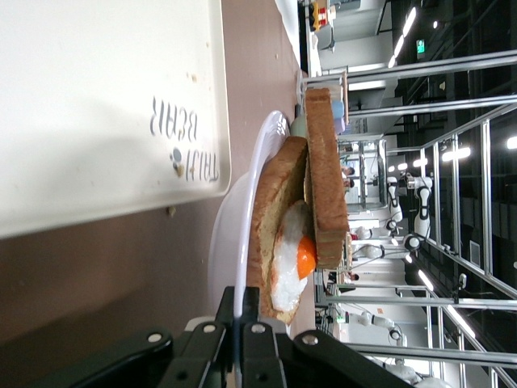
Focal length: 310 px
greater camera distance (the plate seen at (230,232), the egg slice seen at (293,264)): The egg slice
